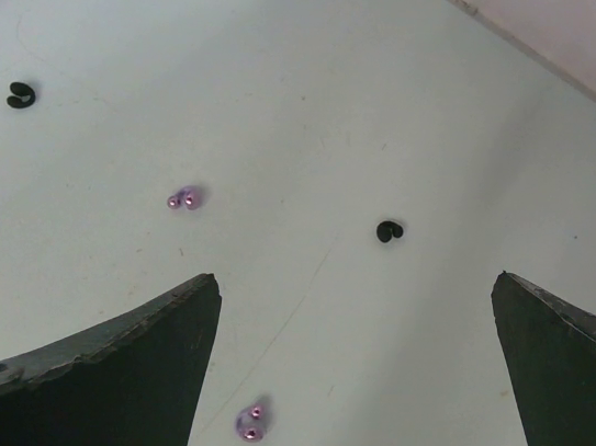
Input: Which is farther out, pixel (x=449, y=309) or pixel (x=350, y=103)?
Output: pixel (x=350, y=103)
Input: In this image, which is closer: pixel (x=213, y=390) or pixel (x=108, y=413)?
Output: pixel (x=108, y=413)
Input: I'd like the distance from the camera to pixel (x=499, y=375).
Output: 42.0cm
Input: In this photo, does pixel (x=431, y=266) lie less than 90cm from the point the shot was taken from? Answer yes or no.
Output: yes
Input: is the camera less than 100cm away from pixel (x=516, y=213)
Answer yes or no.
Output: yes
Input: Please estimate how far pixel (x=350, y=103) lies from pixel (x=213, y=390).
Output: 32.8cm
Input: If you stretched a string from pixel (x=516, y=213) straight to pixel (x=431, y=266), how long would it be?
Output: 11.9cm
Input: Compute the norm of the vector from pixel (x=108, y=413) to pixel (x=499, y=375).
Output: 41.4cm
